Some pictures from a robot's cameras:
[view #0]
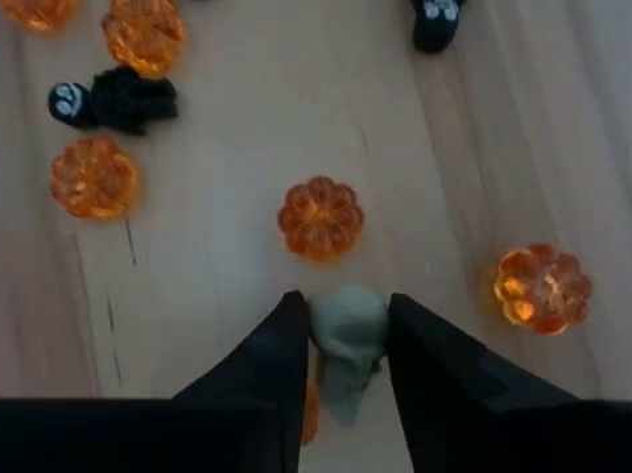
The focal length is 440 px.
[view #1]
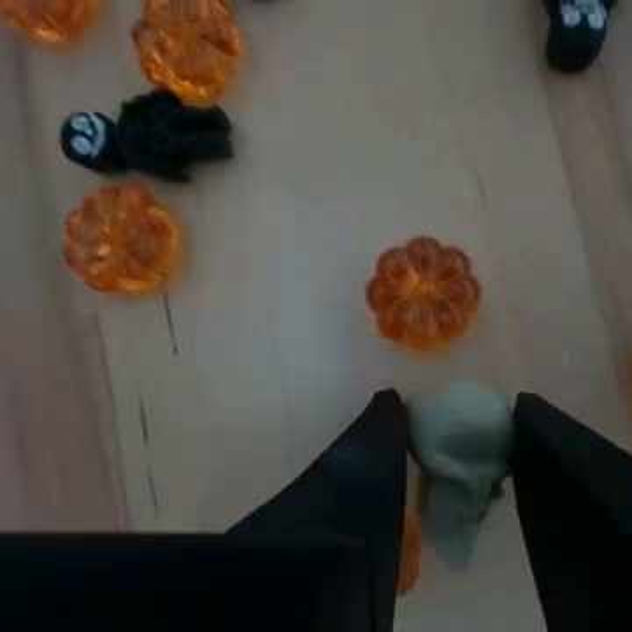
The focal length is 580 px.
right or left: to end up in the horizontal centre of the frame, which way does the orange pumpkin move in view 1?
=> right
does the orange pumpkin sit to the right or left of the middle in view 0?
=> left
